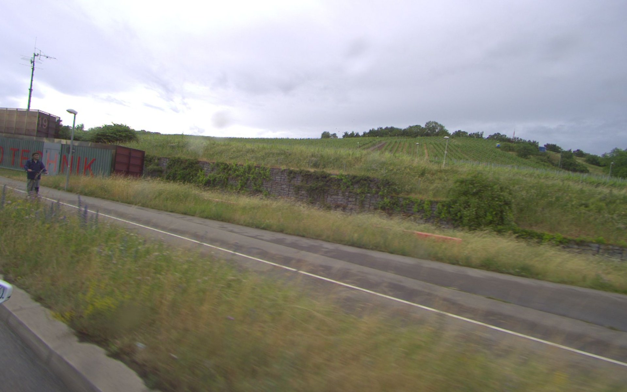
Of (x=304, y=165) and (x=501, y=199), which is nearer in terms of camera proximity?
(x=501, y=199)

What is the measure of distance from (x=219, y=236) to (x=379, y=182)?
12687 millimetres

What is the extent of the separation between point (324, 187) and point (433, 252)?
11.4 metres

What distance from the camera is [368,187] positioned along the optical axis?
2059 cm

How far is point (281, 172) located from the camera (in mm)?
23796

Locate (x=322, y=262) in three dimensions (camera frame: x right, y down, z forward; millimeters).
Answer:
(187, 1432, 8337)

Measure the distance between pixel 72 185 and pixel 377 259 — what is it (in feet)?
55.8

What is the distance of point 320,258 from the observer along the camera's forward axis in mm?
8868

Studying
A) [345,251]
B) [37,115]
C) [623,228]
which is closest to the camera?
[345,251]

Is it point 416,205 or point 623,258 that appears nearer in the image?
point 623,258

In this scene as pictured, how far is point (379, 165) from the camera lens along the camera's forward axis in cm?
2448

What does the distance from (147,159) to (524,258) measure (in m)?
29.2

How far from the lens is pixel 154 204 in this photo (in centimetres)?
1511

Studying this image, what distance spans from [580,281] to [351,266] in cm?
777

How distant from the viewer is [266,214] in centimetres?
1466

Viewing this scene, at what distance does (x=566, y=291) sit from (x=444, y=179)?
44.3ft

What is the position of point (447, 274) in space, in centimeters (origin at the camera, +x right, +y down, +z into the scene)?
(371, 188, 901)

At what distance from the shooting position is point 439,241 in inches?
444

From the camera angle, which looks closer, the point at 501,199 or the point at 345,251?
the point at 345,251

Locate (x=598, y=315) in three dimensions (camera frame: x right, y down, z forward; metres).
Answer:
(6.15, 2.30, 6.99)

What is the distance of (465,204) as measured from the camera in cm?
1744

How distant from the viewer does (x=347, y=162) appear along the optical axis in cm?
2514

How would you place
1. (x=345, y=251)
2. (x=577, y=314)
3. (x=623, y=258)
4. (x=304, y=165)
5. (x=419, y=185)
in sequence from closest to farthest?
(x=577, y=314) → (x=345, y=251) → (x=623, y=258) → (x=419, y=185) → (x=304, y=165)
